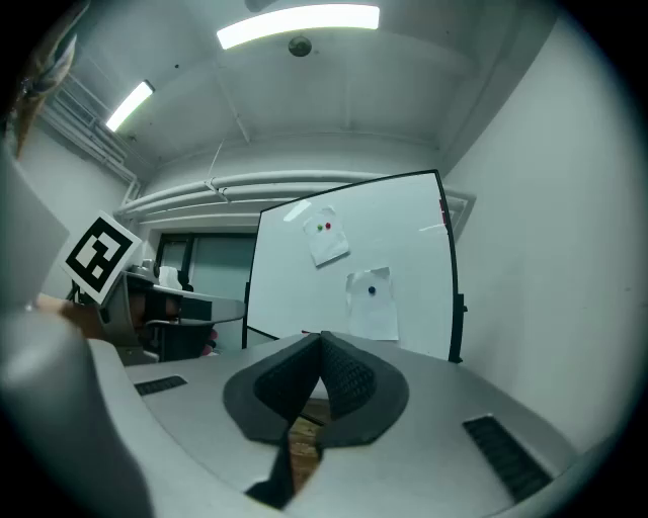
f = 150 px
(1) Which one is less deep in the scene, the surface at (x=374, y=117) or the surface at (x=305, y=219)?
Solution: the surface at (x=305, y=219)
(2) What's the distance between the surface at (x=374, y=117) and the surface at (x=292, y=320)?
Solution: 251.3 centimetres
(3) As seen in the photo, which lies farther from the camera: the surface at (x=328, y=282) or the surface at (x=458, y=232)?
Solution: the surface at (x=458, y=232)
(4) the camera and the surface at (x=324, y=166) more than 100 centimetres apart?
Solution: yes
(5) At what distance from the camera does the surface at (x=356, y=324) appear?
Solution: 62.4 centimetres
